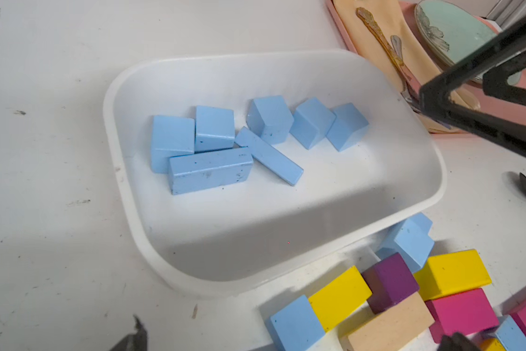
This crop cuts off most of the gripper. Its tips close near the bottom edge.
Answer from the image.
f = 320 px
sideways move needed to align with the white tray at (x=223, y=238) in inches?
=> left by 2.0 inches
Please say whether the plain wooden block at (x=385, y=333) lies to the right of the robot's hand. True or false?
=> true
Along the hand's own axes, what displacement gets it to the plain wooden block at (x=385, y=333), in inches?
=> right by 2.7 inches, down by 4.4 inches, forward by 3.5 inches
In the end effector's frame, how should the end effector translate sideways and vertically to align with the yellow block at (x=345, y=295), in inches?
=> right by 1.6 inches, down by 3.8 inches
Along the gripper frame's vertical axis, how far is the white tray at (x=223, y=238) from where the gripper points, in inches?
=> down by 2.5 inches
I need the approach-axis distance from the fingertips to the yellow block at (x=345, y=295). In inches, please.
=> 4.2 inches
